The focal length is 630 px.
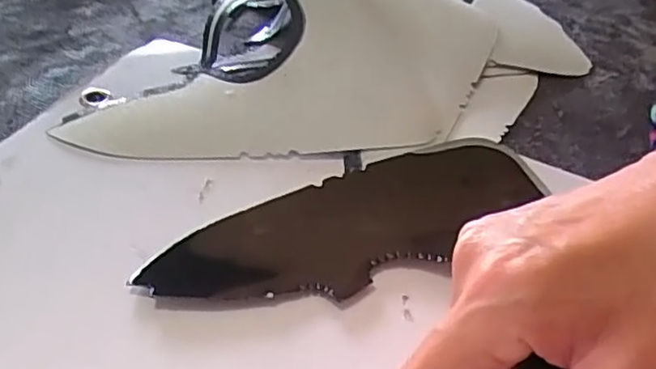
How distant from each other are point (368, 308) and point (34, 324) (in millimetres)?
120

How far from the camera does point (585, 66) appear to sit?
0.407 metres

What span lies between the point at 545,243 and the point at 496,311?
0.025 meters

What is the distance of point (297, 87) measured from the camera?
326 mm

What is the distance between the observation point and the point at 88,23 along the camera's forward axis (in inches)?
15.44

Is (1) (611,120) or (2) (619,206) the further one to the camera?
(1) (611,120)

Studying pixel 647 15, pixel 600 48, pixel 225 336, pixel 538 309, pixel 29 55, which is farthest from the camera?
pixel 647 15

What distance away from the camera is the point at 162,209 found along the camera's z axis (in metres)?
0.269

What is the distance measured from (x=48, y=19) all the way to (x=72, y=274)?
22.0 cm

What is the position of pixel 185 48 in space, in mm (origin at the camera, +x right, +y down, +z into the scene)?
(-85, -82, 376)

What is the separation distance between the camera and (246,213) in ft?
0.885

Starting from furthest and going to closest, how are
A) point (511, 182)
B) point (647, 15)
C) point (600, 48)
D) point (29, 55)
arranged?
1. point (647, 15)
2. point (600, 48)
3. point (29, 55)
4. point (511, 182)

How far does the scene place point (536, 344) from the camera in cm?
16.5

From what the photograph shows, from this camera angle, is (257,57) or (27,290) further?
(257,57)

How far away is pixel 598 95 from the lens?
1.258 ft

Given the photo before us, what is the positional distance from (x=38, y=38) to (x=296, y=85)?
0.166 metres

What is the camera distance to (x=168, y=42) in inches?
14.86

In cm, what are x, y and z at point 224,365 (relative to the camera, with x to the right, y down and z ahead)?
(-3.5, 6.2, 21.5)

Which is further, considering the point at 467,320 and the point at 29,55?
the point at 29,55

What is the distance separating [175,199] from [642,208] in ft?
0.602

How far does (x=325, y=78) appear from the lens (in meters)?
0.332

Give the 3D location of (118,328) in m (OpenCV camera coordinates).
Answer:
(-0.074, 0.051, 0.222)

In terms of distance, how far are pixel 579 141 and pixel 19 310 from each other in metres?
0.285
